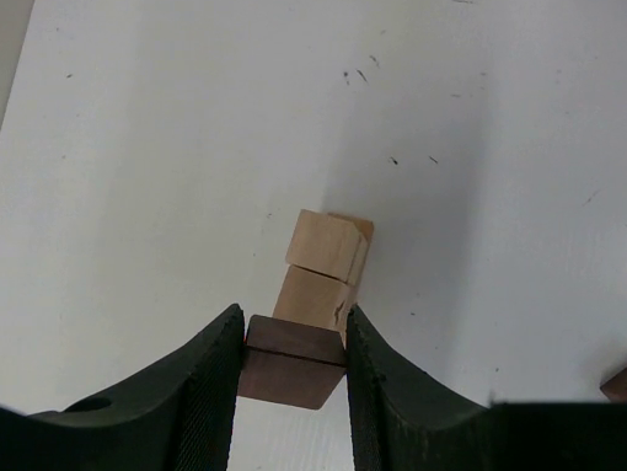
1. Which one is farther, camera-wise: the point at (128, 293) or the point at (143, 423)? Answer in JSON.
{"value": "point at (128, 293)"}
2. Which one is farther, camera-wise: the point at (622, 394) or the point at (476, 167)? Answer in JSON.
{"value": "point at (476, 167)"}
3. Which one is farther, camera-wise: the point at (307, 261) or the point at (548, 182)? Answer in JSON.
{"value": "point at (548, 182)"}
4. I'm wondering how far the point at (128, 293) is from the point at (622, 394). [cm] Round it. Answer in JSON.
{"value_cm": 32}
